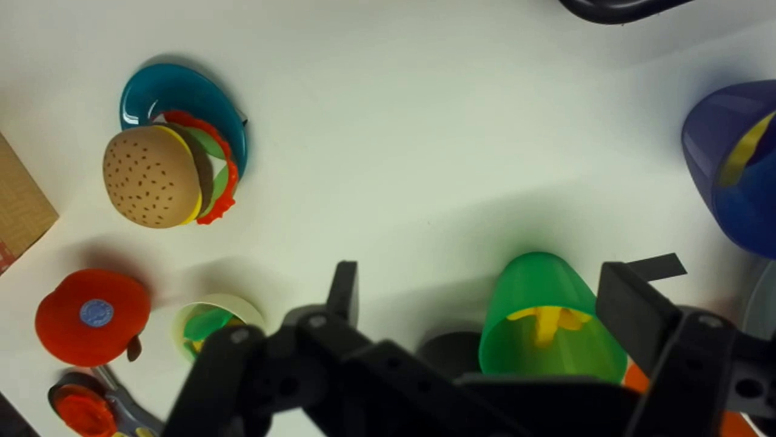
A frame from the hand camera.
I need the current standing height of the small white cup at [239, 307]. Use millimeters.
36
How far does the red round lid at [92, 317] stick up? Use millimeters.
73
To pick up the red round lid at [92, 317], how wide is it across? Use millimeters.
71
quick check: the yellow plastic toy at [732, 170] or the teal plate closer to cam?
yellow plastic toy
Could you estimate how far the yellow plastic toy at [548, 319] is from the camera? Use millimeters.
290
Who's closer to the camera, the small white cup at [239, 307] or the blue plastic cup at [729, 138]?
blue plastic cup
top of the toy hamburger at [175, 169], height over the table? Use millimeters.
71
